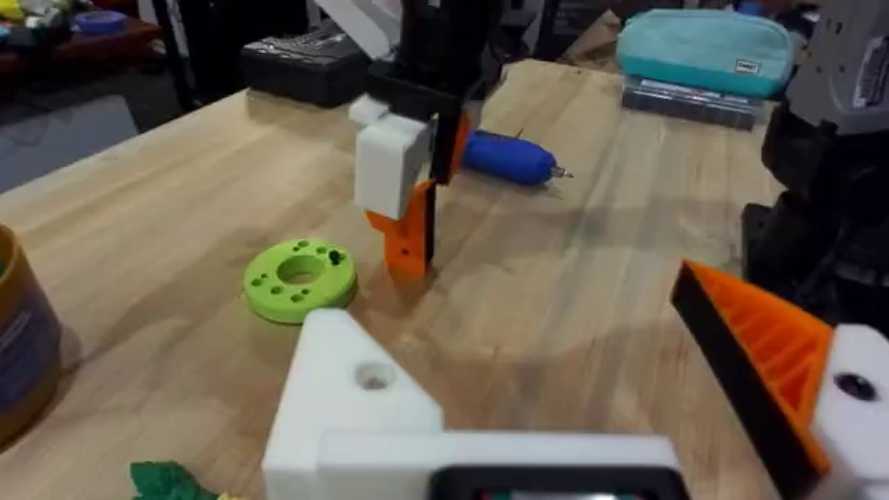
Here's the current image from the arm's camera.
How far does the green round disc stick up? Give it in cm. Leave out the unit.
2.2

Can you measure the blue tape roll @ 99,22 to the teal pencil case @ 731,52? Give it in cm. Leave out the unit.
148.3

